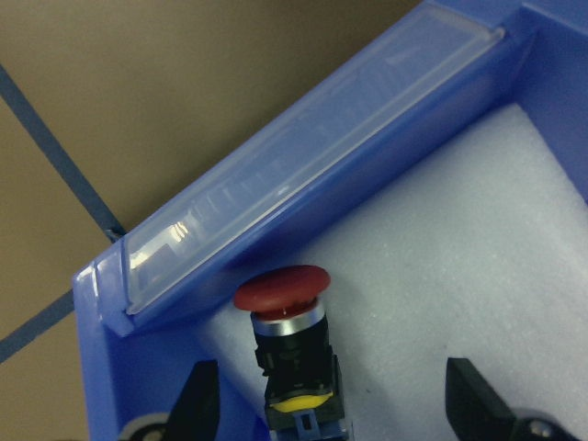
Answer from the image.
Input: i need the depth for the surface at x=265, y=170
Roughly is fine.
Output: 15 cm.
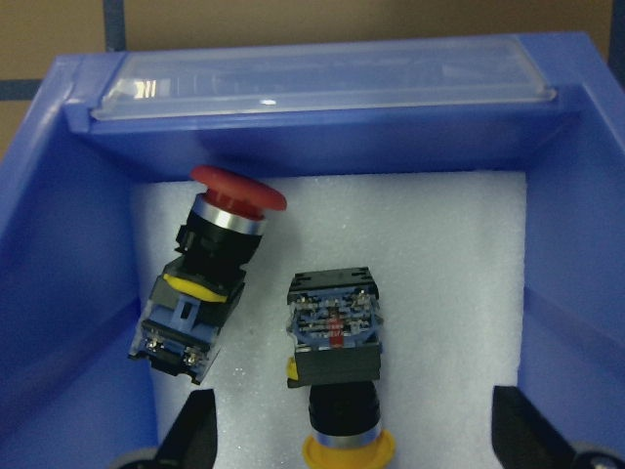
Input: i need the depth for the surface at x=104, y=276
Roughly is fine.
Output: 19 cm.
